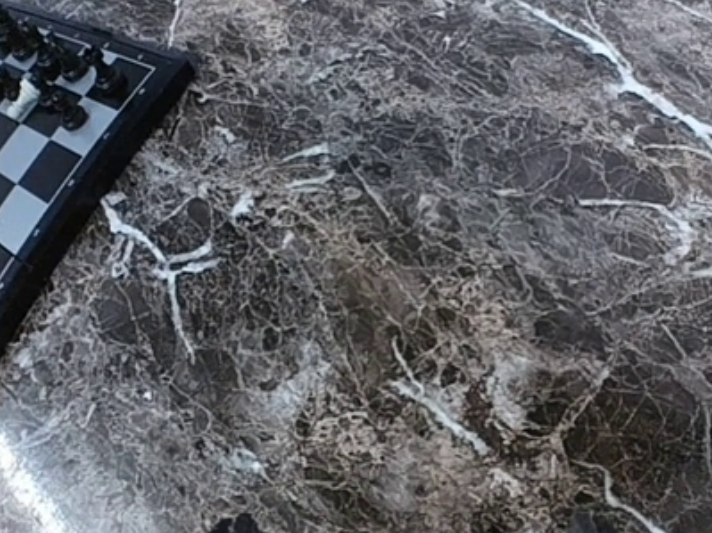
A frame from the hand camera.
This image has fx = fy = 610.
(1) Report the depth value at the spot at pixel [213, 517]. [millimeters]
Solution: 235 mm
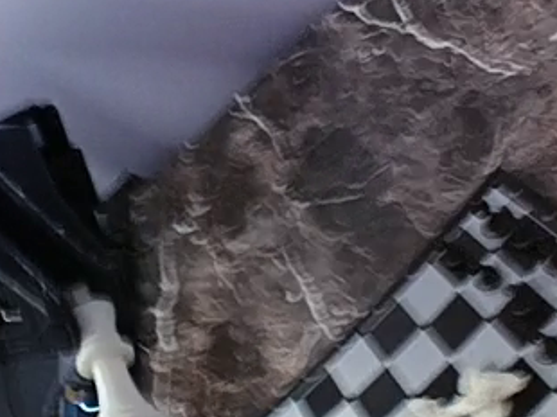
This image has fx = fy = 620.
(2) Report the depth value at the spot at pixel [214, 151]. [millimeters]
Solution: 685 mm
